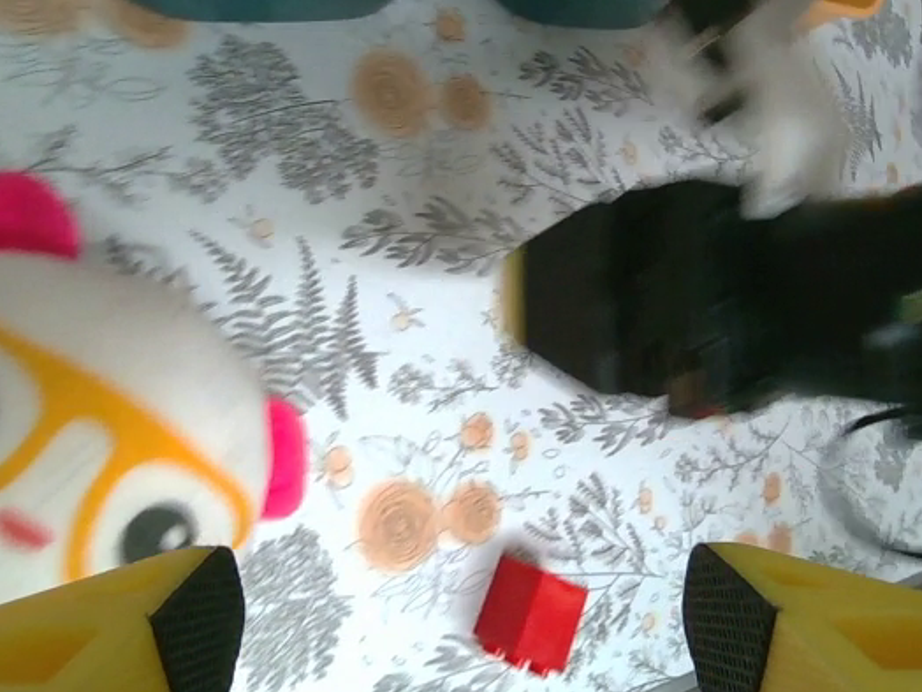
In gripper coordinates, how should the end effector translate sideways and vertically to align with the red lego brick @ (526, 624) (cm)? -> Move the gripper 3.1cm to the right and 17.5cm down.
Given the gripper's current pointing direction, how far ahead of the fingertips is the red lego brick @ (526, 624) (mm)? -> About 141mm, forward only.
